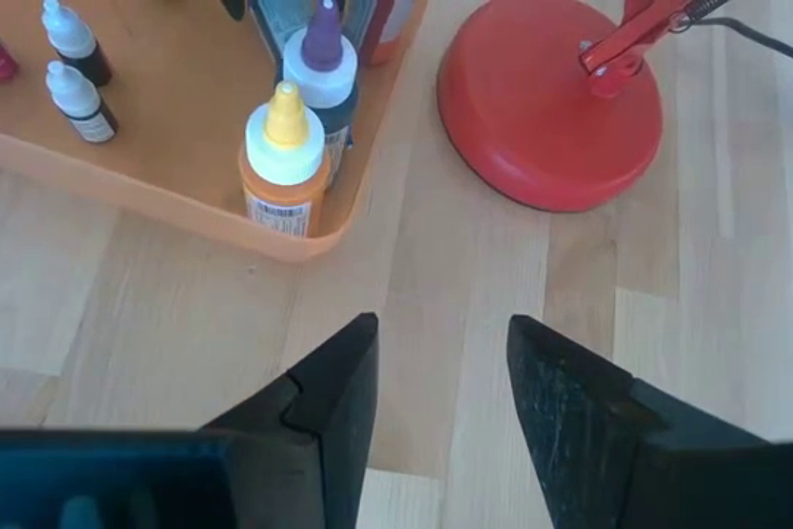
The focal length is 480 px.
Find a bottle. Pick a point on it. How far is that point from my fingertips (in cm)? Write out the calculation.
Where the fingertips would meet: at (442, 344), depth ≈ 10.9 cm
Bottle: at (285, 159), depth ≈ 16.2 cm
Ahead = object depth - fingertip depth = 16.2 - 10.9 = 5.3 cm
Right of the fingertips ≈ -4.8 cm
Down from the fingertips ≈ -5.4 cm
Total distance = √(ahead² + right² + down²) = √(5.3² + (-4.8)² + (-5.4)²) = 9.0 cm
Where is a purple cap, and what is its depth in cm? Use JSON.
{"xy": [320, 50], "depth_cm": 16.6}
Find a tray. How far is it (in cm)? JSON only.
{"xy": [187, 88], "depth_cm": 26.2}
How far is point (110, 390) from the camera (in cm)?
21.5
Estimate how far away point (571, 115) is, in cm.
28.5
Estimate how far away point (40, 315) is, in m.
0.217
